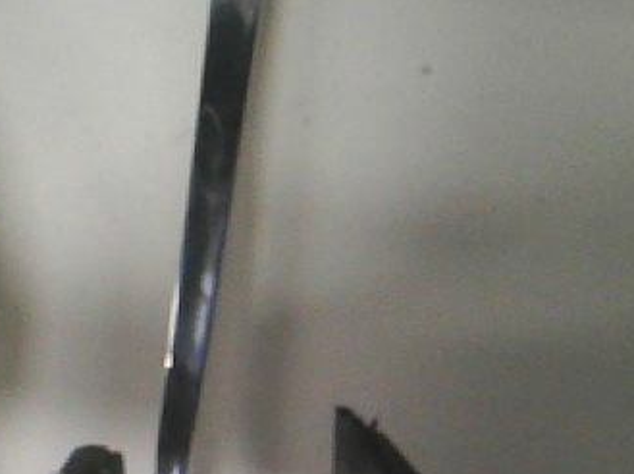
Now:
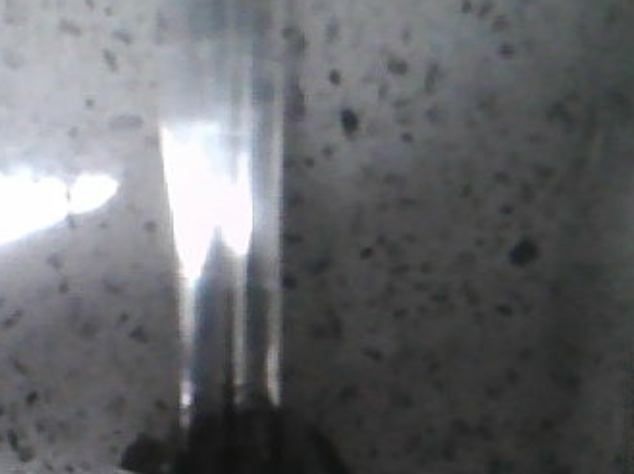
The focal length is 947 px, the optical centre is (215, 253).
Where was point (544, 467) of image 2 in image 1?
out of view
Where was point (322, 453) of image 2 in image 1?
on the gripper
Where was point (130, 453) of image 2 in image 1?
on the gripper
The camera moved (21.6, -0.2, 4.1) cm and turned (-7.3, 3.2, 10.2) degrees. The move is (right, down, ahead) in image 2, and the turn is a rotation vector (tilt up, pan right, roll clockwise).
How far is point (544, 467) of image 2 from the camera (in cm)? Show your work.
Match in image 1: out of view, so can't triangulate
Depth by eye ≈ 12.4 cm
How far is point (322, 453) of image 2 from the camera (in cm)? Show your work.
Match in image 1: it moves with the camera, so can't triangulate
Depth by eye ≈ 10.8 cm
